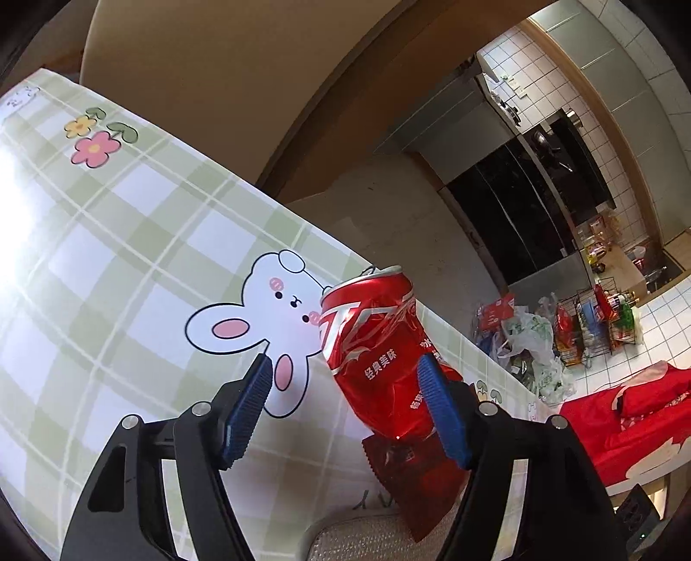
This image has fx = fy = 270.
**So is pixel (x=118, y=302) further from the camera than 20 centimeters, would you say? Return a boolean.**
False

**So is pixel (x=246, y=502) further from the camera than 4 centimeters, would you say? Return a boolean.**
True

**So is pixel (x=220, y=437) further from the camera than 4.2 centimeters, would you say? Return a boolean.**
True

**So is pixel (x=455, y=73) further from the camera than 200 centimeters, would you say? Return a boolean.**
False

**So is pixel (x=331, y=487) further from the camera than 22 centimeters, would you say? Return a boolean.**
False

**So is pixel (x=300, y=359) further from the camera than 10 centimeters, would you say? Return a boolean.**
True

